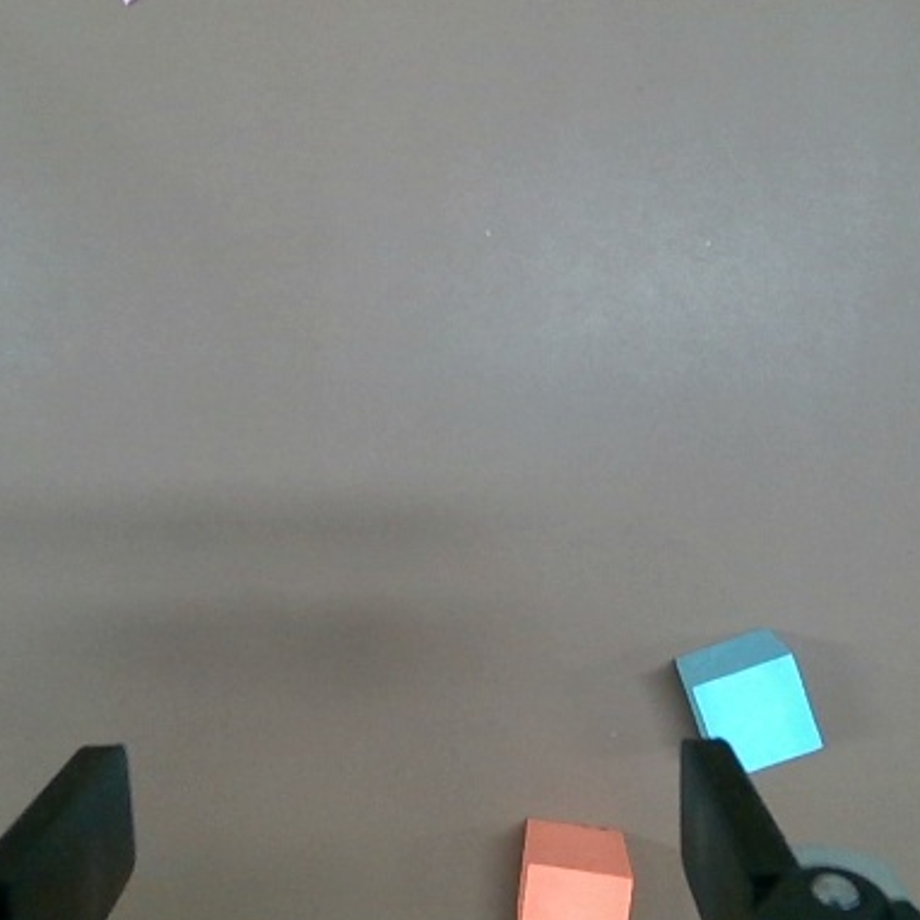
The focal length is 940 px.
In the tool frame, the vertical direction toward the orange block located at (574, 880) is down.
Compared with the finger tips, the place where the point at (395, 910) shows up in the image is lower.
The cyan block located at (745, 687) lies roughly 41.9 centimetres from the fingertips.
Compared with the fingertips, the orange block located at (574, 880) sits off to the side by 7.5 centimetres right.
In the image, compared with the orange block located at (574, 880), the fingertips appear higher.
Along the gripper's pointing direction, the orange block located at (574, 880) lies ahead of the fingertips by 35.5 centimetres.
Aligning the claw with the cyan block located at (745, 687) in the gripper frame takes 17.2 centimetres right and 14.0 centimetres down.
